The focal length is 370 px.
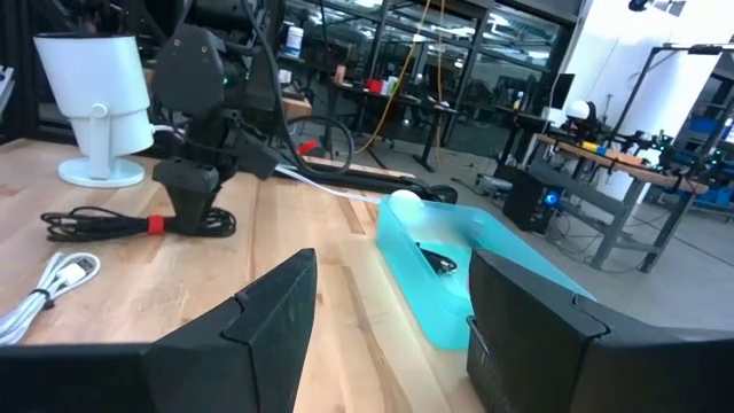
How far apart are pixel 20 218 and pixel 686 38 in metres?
5.506

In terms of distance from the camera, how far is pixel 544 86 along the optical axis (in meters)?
4.437

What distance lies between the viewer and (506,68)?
4718mm

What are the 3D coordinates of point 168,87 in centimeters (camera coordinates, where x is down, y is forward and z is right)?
(-10.4, 33.2, -17.6)

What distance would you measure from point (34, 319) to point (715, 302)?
3971mm

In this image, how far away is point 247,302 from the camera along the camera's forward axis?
0.071 meters

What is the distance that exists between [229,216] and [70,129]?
0.377 m

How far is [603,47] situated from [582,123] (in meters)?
1.802

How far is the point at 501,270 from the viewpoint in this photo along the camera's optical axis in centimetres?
9.0

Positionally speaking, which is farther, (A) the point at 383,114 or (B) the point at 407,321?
(A) the point at 383,114

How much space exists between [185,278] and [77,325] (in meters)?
0.097

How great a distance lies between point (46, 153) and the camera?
21.97 inches

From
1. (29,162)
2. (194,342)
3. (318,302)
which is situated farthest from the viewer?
(29,162)

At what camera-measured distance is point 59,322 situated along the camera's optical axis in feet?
0.939

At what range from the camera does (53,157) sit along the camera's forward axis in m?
0.551

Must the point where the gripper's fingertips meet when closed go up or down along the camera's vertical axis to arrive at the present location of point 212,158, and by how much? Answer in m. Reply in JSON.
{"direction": "up", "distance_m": 0.068}

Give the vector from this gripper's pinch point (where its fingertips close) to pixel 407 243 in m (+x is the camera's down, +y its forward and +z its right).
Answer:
(0.028, 0.333, 0.040)

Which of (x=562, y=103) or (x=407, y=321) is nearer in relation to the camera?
(x=407, y=321)

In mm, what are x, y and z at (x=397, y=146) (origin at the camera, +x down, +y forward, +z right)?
(-771, 4993, 432)

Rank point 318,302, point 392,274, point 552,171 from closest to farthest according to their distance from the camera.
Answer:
point 318,302 < point 392,274 < point 552,171

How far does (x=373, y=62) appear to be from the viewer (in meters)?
4.279

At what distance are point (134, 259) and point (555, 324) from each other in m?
0.413

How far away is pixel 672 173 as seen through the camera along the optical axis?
3078 mm

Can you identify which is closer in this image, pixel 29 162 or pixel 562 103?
pixel 29 162

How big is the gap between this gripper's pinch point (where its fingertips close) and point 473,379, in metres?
0.276

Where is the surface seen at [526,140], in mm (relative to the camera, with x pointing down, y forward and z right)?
(-677, 3967, 1726)

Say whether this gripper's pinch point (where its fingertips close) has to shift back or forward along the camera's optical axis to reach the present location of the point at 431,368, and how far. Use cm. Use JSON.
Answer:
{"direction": "forward", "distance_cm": 23.1}
